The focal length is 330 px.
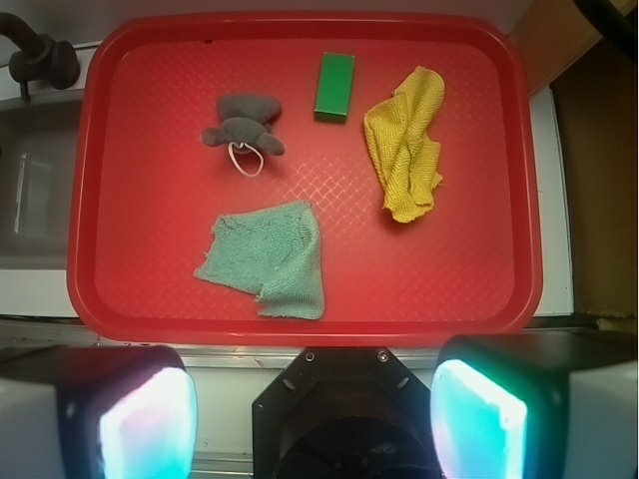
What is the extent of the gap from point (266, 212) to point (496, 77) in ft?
0.845

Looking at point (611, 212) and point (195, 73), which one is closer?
point (611, 212)

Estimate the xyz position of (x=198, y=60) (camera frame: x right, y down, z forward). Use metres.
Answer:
(-0.103, -0.180, 0.313)

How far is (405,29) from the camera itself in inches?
11.84

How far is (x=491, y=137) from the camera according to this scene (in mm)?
298

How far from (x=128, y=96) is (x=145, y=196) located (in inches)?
4.13

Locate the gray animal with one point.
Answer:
(245, 122)

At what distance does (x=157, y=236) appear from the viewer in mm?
296

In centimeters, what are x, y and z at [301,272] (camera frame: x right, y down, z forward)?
(-0.2, 2.2, 26.0)

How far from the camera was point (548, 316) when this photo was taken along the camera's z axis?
0.287 m

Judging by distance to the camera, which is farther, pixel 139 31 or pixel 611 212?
pixel 139 31

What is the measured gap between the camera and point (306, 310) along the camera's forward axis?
275 mm

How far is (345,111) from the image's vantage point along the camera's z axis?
0.287m

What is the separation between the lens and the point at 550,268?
29.0 cm

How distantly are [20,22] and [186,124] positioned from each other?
6.95 inches

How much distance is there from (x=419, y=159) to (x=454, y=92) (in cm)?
9.2

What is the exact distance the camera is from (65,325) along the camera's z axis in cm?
29.6

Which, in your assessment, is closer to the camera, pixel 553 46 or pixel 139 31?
pixel 553 46
